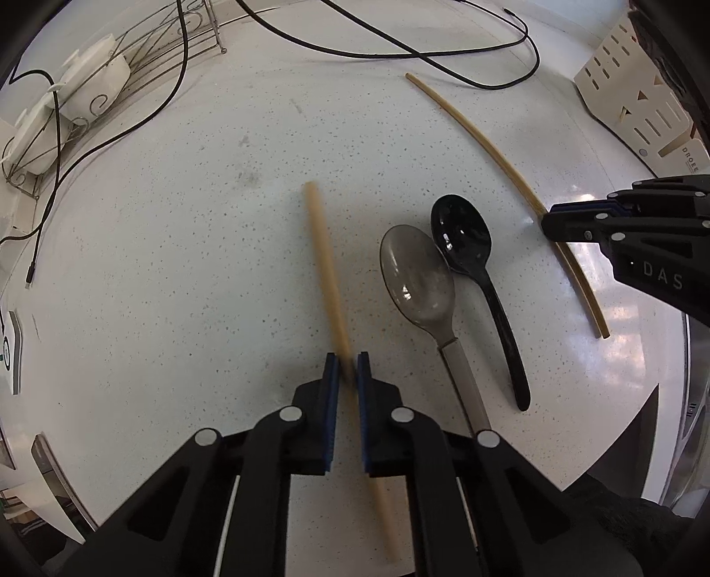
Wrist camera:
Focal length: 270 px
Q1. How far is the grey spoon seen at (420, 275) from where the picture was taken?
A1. Around 0.123 m.

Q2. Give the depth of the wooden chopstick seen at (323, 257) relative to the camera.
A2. Around 0.137 m.

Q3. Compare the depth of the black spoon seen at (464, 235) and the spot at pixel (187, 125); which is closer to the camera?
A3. The black spoon seen at (464, 235).

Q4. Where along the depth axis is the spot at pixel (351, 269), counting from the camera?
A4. Around 0.136 m.

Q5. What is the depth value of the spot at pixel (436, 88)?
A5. Around 0.153 m.

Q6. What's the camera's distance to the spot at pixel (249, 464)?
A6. Around 0.057 m.

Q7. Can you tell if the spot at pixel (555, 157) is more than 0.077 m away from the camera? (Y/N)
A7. Y.

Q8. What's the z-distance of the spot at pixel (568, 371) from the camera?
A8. Around 0.130 m.

